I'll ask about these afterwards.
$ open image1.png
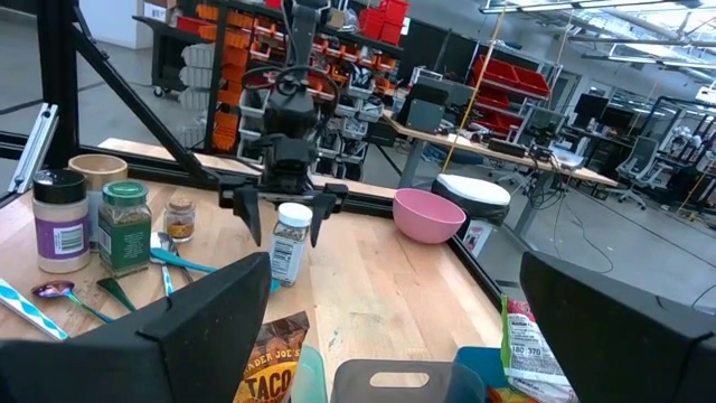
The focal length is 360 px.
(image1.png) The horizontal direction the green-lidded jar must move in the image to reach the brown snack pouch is right.
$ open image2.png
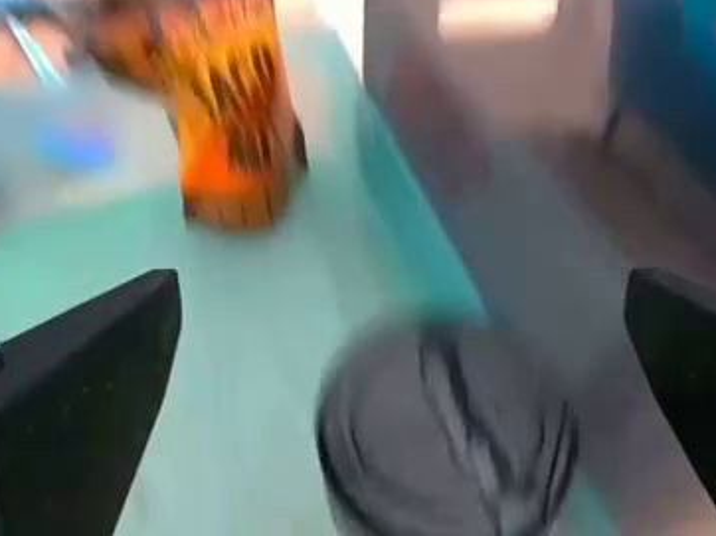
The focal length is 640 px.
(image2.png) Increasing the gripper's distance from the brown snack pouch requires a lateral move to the right.
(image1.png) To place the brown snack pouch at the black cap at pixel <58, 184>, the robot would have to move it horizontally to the left in the image.
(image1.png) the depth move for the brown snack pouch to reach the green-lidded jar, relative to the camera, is farther
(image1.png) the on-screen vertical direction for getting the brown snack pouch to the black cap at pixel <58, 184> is up
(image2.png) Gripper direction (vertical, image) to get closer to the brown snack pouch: up.
